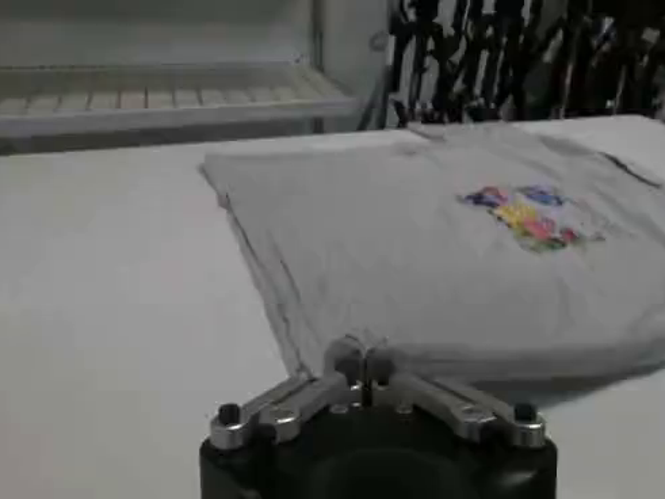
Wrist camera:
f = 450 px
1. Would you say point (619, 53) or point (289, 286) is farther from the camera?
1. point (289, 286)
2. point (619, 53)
2.
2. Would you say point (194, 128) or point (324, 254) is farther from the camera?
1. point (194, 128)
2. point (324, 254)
1.
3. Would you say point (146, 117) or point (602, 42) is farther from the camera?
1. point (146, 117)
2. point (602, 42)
2.
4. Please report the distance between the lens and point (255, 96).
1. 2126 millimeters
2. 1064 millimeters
2.
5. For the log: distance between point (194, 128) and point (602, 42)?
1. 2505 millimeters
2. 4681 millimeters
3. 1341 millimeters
3.
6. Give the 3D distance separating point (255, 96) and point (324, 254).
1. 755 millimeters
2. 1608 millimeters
1.
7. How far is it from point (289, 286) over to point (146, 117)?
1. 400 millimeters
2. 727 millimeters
2.
